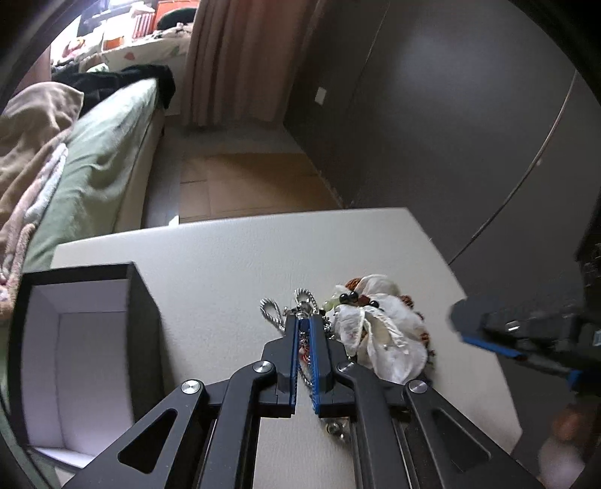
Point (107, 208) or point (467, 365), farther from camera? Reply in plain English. When point (107, 208) and point (467, 365) are compared by camera distance, the farther is point (107, 208).
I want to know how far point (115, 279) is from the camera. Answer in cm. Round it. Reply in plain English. The depth of point (115, 279) is 10 cm.
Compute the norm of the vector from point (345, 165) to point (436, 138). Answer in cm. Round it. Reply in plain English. From point (345, 165) to point (436, 138) it is 46 cm.
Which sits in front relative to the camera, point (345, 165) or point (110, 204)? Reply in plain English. Of point (345, 165) and point (110, 204), the shallower in depth is point (110, 204).
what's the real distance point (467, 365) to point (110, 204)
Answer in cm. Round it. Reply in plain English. The direct distance between point (467, 365) and point (110, 204) works out to 59 cm.
